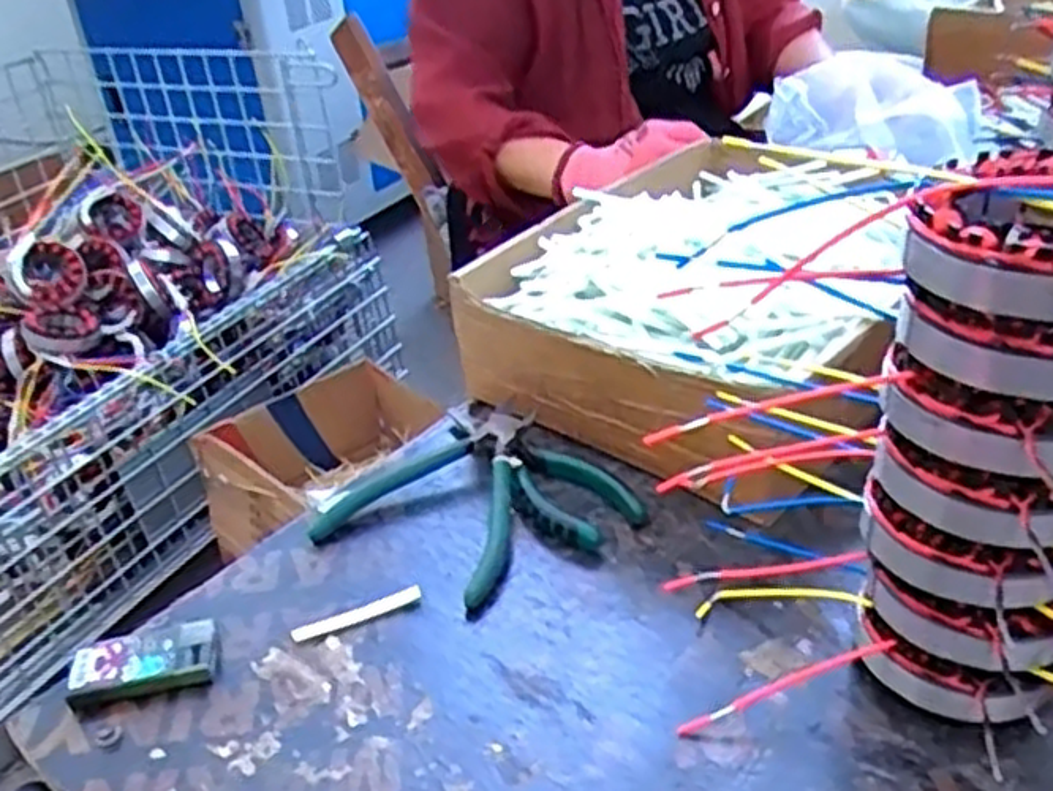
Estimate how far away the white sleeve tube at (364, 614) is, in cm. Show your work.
Opposite edges: (292, 639), (421, 592)
Actual size ~ 7.1 cm
Size in the image = sqrt((421 - 292)**2 + (639 - 592)**2) = 137 px
Focal length ~ 980 px
Depth = focal length * actual size / size in the image = 980 * 7.1 / 137 = 50.8 cm
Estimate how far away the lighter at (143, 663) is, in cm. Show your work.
Opposite edges: (67, 679), (220, 648)
Actual size ~ 7.6 cm
Size in the image = sqrt((220 - 67)**2 + (679 - 648)**2) = 156 px
Depth = focal length * actual size / size in the image = 980 * 7.6 / 156 = 47.7 cm
